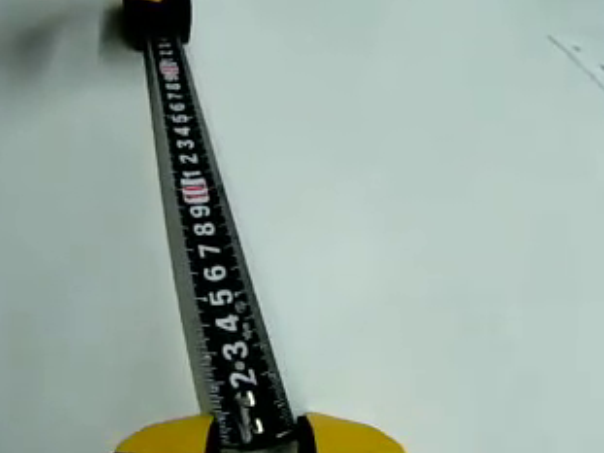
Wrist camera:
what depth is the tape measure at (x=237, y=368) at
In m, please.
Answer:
0.121 m
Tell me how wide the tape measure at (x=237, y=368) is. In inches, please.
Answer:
1.0 in
